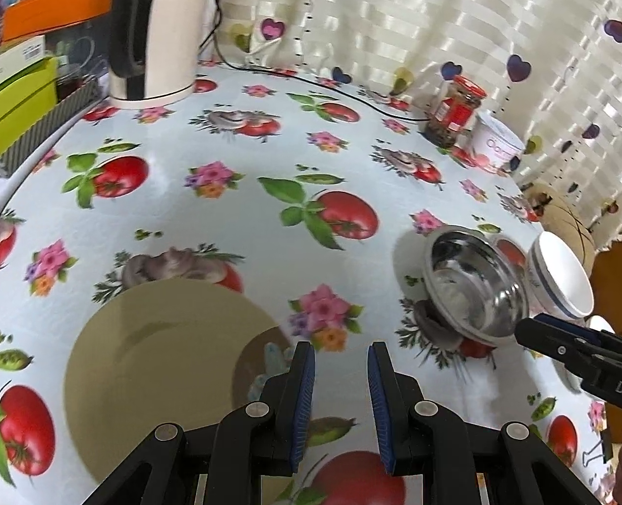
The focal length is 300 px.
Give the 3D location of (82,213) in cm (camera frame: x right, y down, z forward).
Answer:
(-21.9, -4.1, 22.6)

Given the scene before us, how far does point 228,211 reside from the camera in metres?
0.268

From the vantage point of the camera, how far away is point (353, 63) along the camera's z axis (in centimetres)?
50.7

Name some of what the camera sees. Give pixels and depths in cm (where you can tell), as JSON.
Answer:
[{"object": "red-lidded jar", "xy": [454, 110], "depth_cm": 43.5}, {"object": "blue band", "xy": [547, 293]}, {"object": "white tub", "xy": [495, 142], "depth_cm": 44.8}, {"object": "electric kettle", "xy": [155, 29]}, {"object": "steel bowl", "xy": [476, 289], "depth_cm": 28.5}]

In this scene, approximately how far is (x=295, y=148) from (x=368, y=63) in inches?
12.40

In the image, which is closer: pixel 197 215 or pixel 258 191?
pixel 197 215

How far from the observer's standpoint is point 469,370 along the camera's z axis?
0.226m

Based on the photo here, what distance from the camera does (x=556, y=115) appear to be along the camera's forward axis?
0.493 meters

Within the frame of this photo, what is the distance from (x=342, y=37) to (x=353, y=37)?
0.020 metres

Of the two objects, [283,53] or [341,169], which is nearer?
[341,169]

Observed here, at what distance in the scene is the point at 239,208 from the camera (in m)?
0.273

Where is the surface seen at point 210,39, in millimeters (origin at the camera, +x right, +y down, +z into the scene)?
(-205, -415, 457)

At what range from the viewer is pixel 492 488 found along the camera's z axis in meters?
0.050

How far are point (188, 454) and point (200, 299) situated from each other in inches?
4.88

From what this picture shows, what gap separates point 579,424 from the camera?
0.204 meters

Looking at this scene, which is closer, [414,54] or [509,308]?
[509,308]

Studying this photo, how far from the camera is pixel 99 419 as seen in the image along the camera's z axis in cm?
12.3

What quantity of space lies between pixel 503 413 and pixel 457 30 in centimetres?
60.9
